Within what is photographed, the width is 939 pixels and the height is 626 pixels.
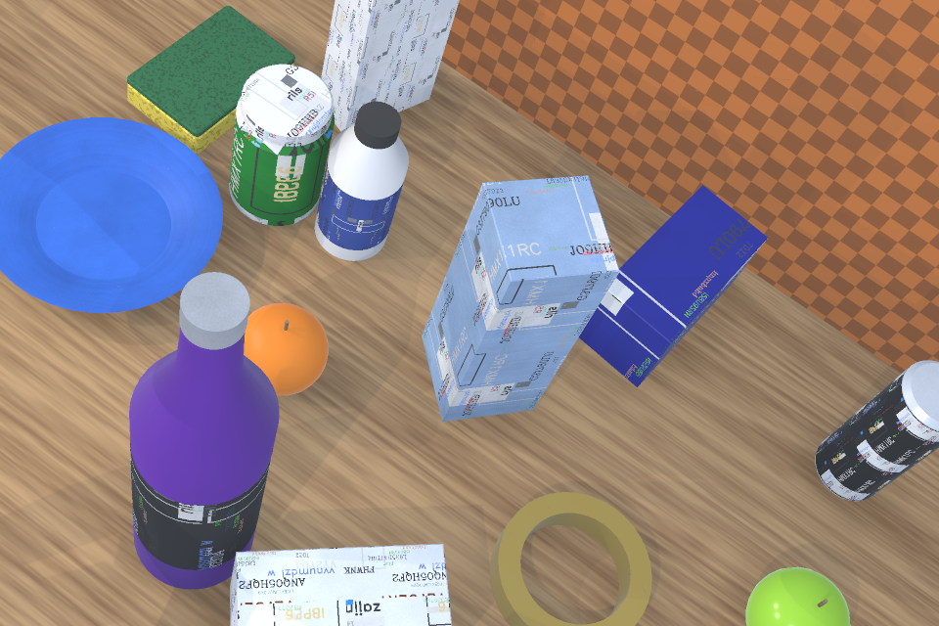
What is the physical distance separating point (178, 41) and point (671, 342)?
44.2 cm

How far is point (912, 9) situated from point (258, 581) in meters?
0.798

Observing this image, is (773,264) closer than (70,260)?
No

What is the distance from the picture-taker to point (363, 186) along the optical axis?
837 millimetres

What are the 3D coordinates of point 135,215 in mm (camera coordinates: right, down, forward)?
(-243, -71, 891)

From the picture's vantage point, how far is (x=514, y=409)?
879 millimetres

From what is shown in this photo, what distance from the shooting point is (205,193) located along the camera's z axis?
2.946 ft

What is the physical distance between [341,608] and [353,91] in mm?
401

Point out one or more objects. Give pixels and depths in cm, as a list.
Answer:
- jar [281,144]: 83.0 cm
- box [516,294]: 71.9 cm

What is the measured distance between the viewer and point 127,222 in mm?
887

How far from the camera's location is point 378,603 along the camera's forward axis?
0.720 m

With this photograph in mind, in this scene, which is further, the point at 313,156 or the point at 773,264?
the point at 773,264

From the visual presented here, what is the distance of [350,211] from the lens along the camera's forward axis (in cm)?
86.3

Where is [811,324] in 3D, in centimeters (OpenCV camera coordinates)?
(27.4, 0.9, 98.4)

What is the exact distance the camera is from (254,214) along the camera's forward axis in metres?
0.902

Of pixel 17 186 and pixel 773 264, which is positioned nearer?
pixel 17 186

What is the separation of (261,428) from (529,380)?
26.3 centimetres

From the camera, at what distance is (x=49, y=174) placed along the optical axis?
2.911ft
